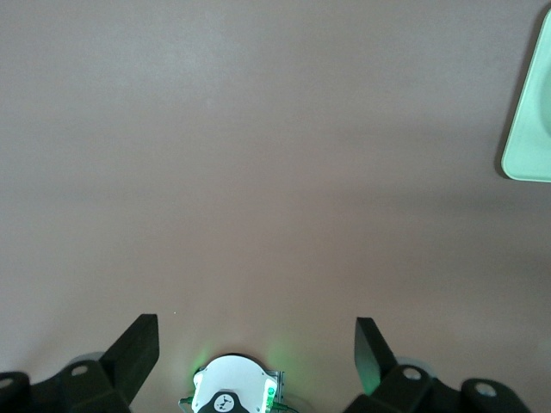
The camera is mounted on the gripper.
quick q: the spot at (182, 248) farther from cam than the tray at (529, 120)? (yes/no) Yes
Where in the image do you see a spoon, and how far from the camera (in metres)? Not in frame
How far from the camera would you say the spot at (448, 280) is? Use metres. ~0.623m
